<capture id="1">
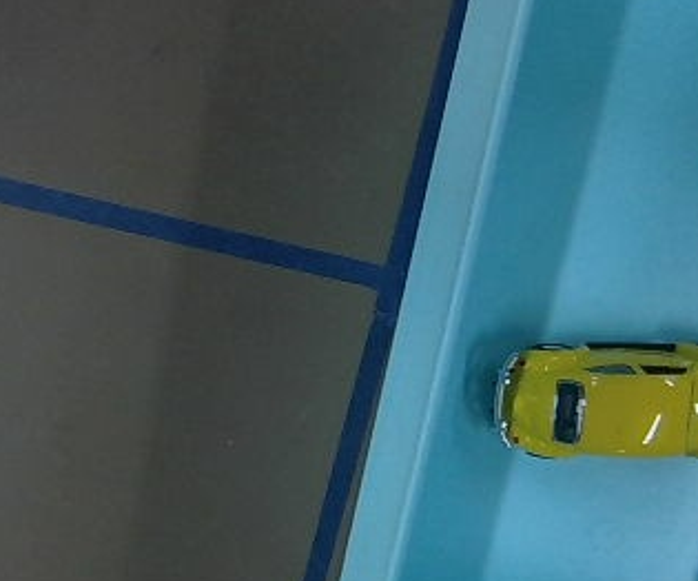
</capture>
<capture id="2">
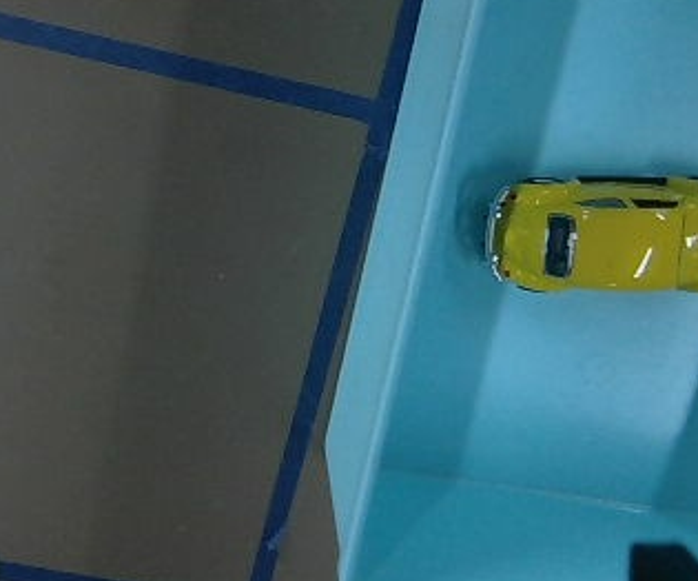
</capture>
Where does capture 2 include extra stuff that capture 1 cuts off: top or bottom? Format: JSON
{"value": "bottom"}
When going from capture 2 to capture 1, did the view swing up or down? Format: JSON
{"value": "up"}
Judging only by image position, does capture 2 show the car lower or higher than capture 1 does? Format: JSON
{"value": "higher"}
